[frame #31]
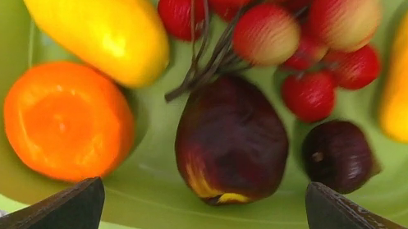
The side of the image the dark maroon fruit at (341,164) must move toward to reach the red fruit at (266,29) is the left.
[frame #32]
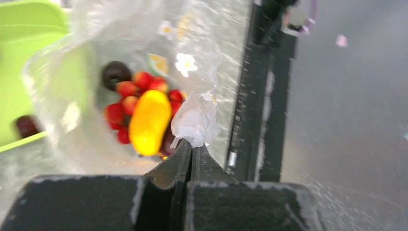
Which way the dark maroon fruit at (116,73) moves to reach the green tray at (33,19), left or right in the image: left.
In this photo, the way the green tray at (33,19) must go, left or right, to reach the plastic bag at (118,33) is right.
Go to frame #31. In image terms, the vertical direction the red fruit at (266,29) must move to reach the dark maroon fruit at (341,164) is down.
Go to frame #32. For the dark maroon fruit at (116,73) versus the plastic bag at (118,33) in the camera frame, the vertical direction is down.
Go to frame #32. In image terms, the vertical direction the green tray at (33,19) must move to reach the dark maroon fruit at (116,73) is down.
